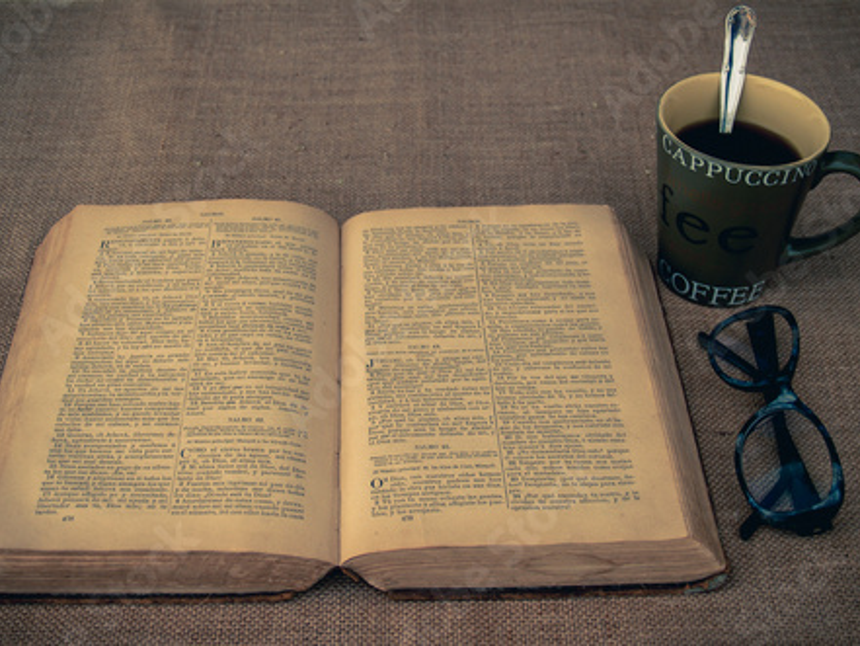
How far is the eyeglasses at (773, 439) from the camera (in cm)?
52.9
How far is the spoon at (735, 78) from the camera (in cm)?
55.9
